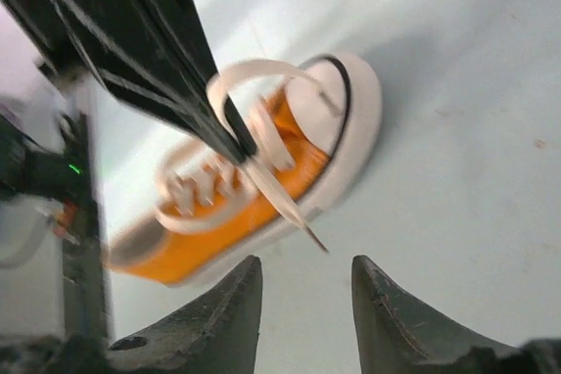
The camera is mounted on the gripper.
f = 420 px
Please check if the fingers are aligned to the shoe @ (226,205) within 4 centimeters.
No.
